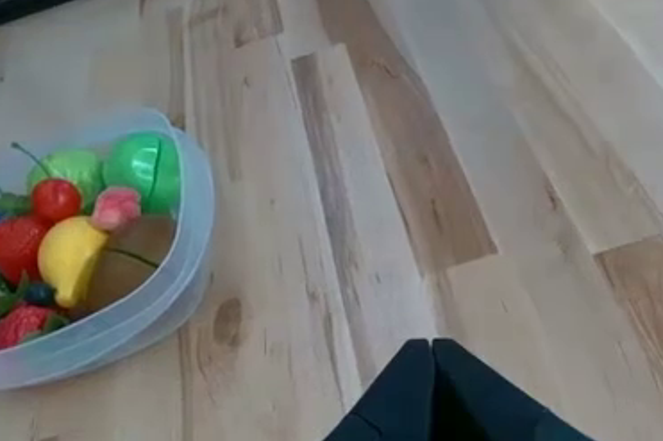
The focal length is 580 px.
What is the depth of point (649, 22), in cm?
39.9
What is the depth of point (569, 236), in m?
0.313
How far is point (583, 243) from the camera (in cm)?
30.8
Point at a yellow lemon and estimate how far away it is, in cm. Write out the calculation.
Position in the image: (74, 241)
Endpoints: (56, 288), (83, 217)
Apparent size = √((83 - 56)² + (288 - 217)²) = 76 px
True size ≈ 4.2 cm
Distance = focal length × true size / apparent size = 580 × 4.2 / 76 = 32.1 cm
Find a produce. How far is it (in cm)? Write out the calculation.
Position in the image: (142, 165)
Endpoints: (104, 173), (179, 173)
Apparent size = 179 - 104 = 75 px
True size ≈ 4.6 cm
Distance = focal length × true size / apparent size = 580 × 4.6 / 75 = 35.6 cm
